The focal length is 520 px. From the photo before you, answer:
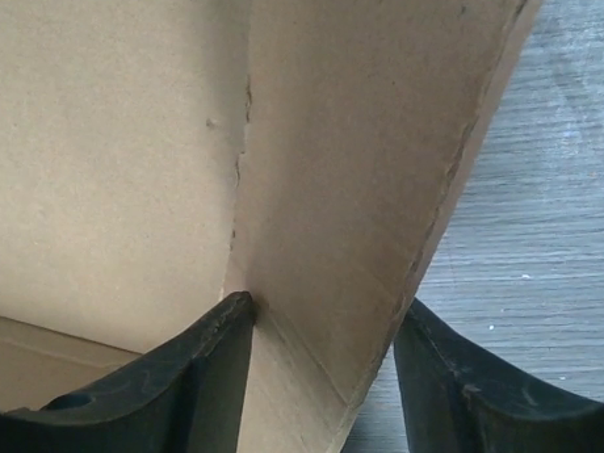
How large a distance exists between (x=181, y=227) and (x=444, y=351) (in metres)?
0.110

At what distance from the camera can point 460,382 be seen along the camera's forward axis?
0.079 meters

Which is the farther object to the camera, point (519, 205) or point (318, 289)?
point (519, 205)

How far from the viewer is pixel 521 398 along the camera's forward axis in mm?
69

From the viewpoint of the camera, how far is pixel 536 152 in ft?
0.465

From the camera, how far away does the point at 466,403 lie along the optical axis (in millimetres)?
69

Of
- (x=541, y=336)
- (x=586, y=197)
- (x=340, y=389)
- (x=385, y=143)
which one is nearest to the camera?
(x=385, y=143)

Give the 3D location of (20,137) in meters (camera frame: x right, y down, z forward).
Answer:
(-0.090, -0.029, 0.169)

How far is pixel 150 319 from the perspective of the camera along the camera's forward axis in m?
0.206

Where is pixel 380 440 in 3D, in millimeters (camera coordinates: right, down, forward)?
(35, 97, 229)

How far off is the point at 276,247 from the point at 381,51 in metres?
0.065

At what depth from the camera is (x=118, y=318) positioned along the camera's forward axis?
0.687ft

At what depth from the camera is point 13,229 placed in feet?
0.630

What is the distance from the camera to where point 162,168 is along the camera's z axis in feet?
0.544

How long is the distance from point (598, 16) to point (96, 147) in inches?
5.72

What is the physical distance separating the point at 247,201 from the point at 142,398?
8.9cm

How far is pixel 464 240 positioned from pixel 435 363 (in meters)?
0.079

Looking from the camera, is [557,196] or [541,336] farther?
[541,336]

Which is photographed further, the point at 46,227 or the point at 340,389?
the point at 46,227

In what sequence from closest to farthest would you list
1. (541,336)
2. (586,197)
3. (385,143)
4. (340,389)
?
(385,143) → (340,389) → (586,197) → (541,336)

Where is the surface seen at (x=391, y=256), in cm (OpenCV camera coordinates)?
(1.8, 0.6, 10.4)

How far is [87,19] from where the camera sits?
14.4cm
